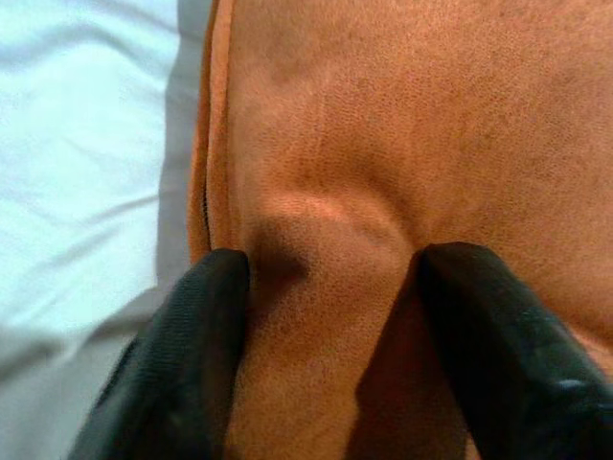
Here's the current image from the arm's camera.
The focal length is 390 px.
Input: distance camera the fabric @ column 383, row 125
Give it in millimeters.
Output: The fabric @ column 383, row 125 sits about 91 millimeters away.
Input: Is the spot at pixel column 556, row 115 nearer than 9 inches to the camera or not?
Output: Yes
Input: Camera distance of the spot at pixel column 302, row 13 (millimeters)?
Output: Roughly 94 millimeters.
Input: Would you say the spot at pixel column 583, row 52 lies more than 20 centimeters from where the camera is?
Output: No
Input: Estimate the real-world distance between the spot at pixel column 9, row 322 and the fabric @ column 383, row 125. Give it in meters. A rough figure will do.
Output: About 0.11 meters apart.
